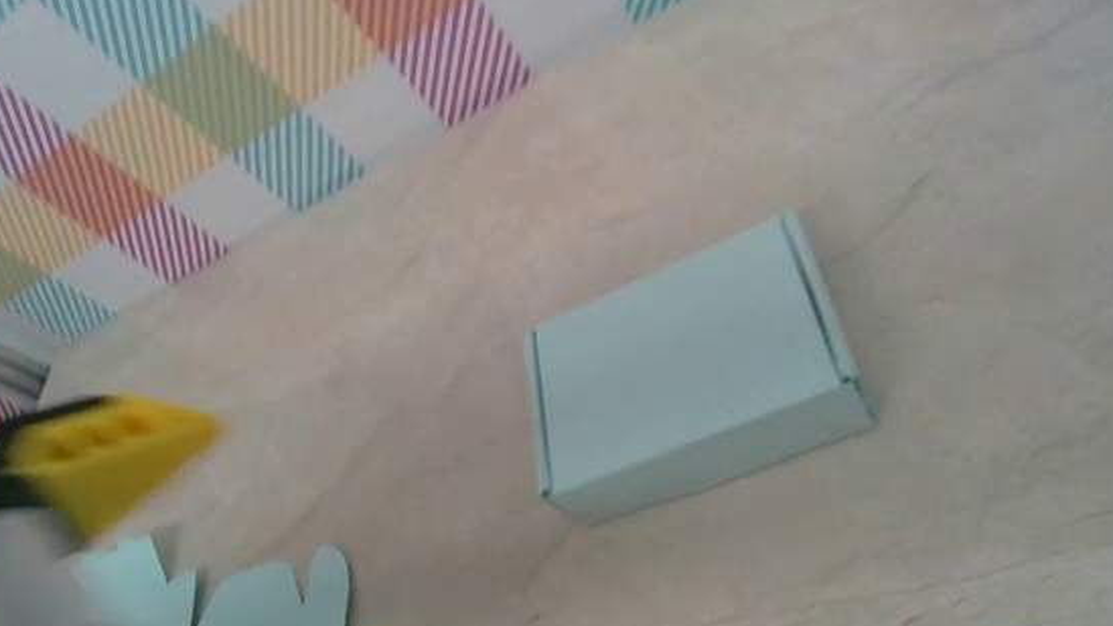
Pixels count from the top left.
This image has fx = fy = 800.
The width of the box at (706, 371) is 0.15 meters.
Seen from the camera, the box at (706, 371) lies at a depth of 0.37 meters.
